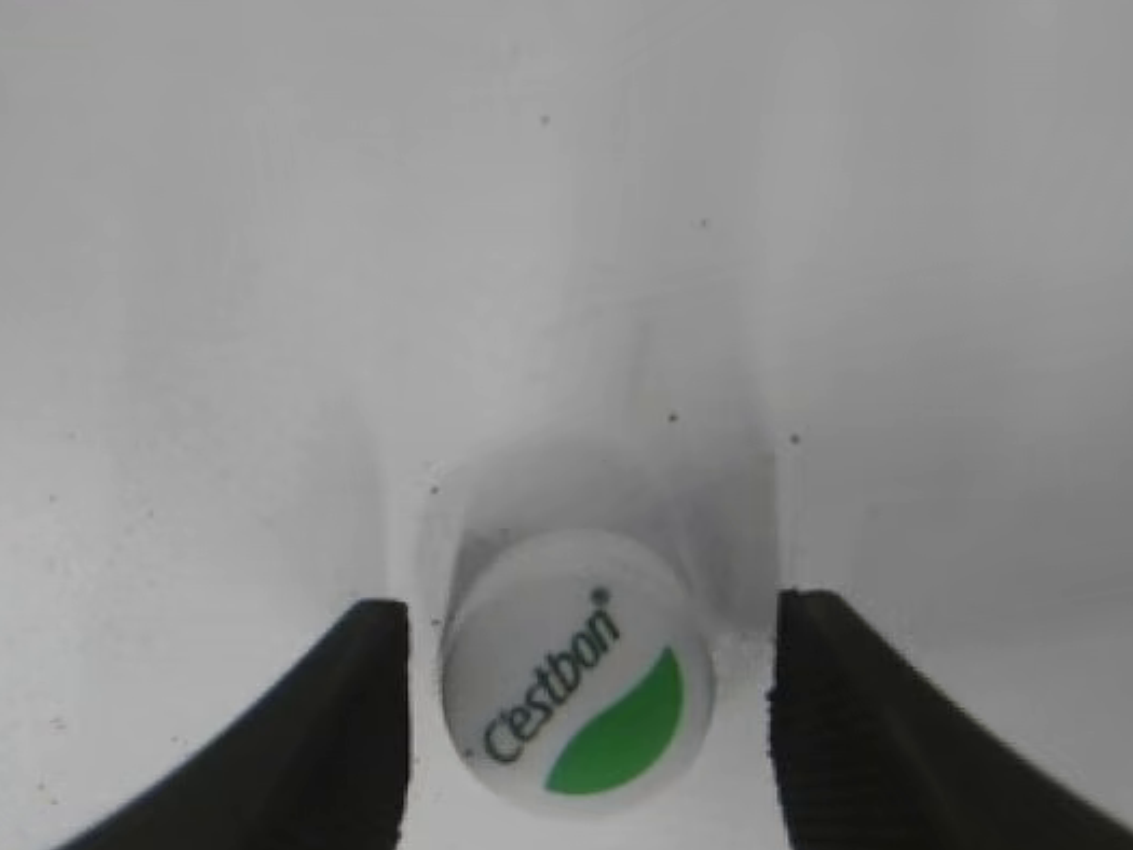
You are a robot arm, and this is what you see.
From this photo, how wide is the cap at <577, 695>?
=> 2.9 cm
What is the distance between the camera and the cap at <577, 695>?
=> 11.0 cm
